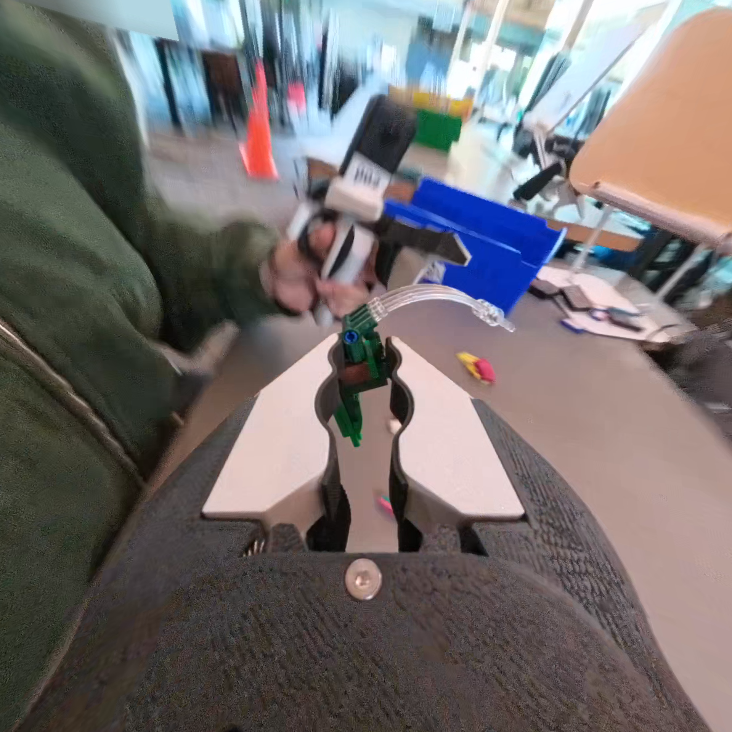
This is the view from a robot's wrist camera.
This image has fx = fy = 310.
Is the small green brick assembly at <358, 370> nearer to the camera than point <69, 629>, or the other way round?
the small green brick assembly at <358, 370>
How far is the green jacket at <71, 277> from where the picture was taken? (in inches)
around 6.8 in
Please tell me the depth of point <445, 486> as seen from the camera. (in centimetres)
around 6.9 cm
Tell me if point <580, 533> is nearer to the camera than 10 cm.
yes
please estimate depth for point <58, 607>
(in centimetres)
around 15.8 cm
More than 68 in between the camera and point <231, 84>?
yes
